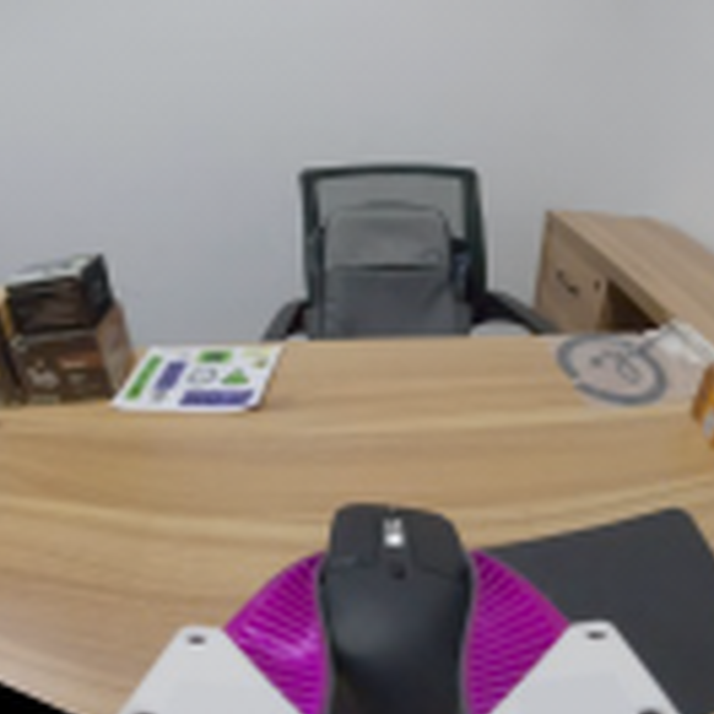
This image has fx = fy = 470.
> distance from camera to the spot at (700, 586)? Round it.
approx. 0.3 m
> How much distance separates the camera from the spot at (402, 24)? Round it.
approx. 1.3 m
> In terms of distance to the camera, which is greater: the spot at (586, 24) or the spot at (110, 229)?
the spot at (110, 229)
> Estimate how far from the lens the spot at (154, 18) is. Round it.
approx. 1.2 m
